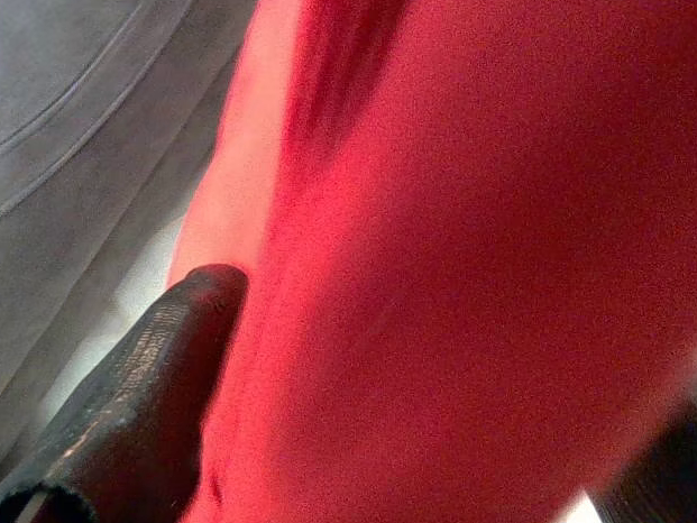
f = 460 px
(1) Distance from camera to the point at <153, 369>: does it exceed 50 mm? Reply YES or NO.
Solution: YES
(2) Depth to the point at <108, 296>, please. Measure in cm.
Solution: Close to 63.4 cm.
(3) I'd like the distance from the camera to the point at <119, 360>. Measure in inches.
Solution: It's roughly 2.5 in from the lens.
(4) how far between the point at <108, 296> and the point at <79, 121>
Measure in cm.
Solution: Approximately 30.6 cm.
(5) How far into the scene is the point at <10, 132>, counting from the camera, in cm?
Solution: About 36.4 cm from the camera.
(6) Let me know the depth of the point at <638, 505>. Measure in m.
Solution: 0.063 m, roughly.
